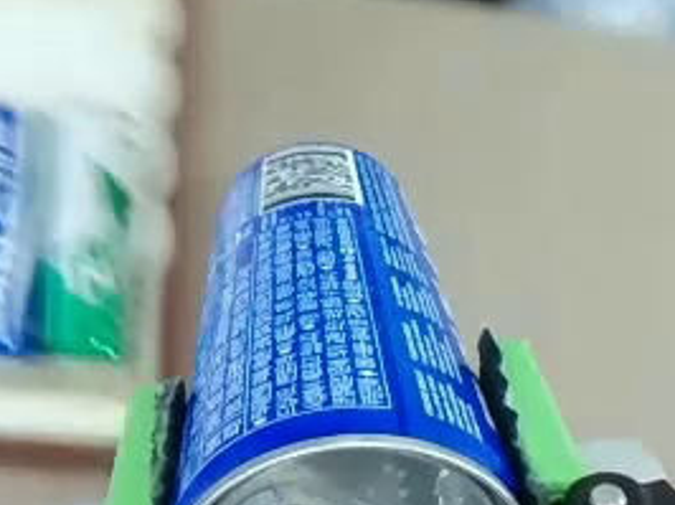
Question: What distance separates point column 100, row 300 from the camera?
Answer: Approx. 46.0 cm.

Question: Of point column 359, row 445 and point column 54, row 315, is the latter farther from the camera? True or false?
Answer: True.

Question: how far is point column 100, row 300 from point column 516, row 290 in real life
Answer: Approx. 25.9 cm.

